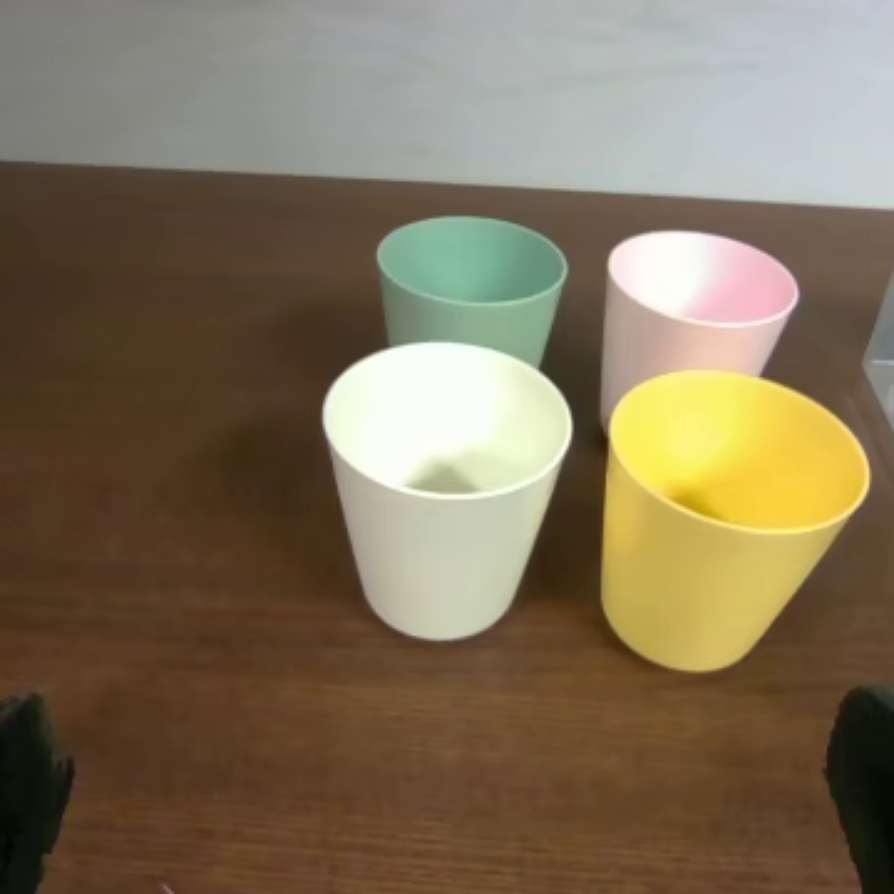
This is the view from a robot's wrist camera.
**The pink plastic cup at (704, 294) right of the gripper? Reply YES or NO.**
YES.

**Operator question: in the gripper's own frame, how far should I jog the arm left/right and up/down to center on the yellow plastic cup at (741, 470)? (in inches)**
Right: 4.1in and down: 2.4in.

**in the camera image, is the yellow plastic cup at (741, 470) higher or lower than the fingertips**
Higher.

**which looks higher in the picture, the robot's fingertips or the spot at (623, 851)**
The robot's fingertips.

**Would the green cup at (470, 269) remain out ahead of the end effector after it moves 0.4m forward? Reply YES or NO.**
NO.

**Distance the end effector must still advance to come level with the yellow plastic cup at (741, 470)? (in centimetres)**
Around 18.6cm.

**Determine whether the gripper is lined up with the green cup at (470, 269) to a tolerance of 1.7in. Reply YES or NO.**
YES.

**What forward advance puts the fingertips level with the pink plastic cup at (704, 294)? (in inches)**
Around 11.3in.

